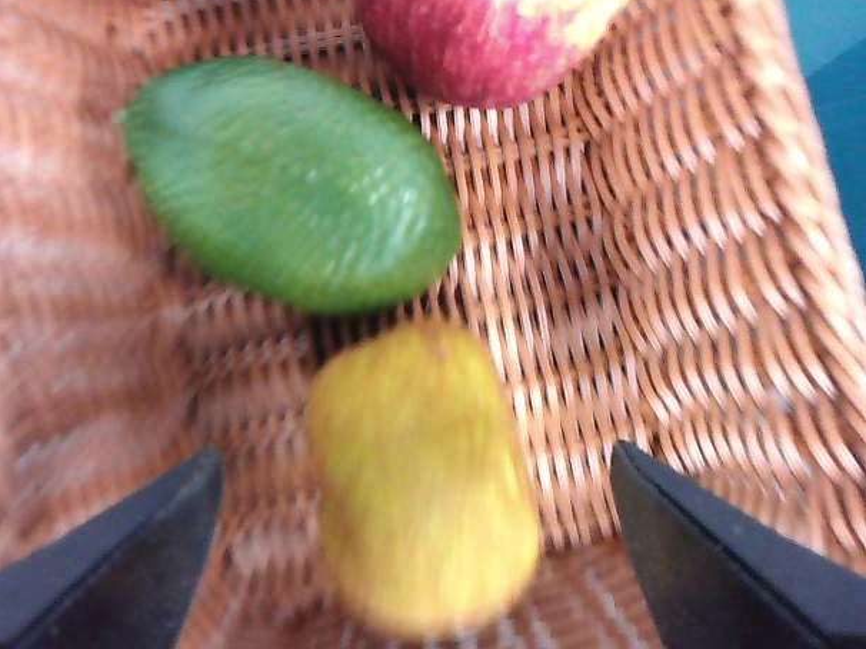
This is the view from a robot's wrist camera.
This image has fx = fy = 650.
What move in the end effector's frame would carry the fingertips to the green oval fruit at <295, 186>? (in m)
0.028 m to the left / 0.046 m up / 0.038 m forward

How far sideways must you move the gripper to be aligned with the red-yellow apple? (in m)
0.014 m to the right

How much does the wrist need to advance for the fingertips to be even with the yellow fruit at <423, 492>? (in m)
around 0.013 m

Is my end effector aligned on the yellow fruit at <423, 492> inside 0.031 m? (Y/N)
Y

